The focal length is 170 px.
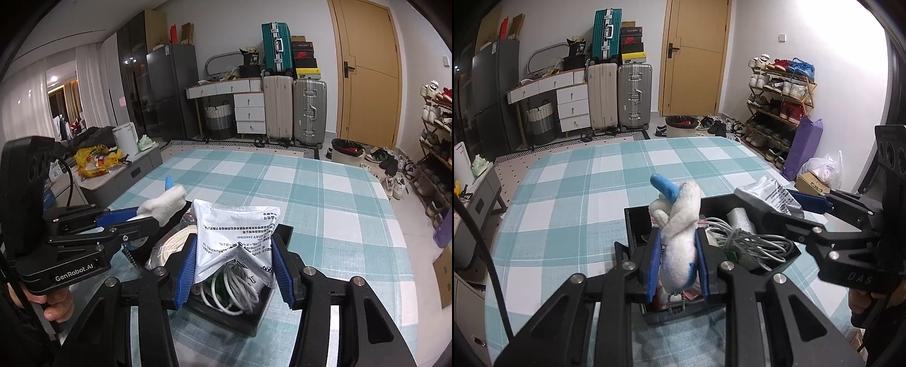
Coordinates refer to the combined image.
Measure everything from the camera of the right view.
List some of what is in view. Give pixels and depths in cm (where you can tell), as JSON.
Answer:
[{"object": "black open box", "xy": [635, 223], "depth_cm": 20.2}, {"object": "white roll", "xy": [739, 223], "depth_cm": 21.2}, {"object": "wooden door", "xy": [694, 56], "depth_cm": 183.7}, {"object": "white plush toy", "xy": [679, 225], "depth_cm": 11.4}, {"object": "table stand suitcases", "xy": [604, 96], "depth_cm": 144.3}, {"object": "shoe rack", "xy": [778, 95]}]

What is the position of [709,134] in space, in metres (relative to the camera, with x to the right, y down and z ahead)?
(0.333, -0.583, 1.829)

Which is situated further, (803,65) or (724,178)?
(803,65)

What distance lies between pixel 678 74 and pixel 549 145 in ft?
5.94

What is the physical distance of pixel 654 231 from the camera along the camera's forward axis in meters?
0.11

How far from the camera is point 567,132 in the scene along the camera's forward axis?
157.7cm

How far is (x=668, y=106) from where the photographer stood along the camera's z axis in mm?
2214

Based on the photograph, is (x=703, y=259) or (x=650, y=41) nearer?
(x=703, y=259)

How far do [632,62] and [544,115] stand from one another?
3.511 ft

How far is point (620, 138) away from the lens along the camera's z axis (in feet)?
5.31

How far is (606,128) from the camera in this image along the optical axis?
1689mm

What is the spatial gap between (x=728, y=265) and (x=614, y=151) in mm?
451

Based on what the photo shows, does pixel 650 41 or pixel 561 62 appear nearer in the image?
pixel 561 62

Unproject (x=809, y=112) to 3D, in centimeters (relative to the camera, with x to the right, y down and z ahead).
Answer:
(114.1, -65.4, 108.6)

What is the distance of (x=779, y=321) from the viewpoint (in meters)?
0.04

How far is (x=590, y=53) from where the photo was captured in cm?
117.8

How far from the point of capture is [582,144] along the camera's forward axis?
4.825ft

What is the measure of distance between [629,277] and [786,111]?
5.252 feet
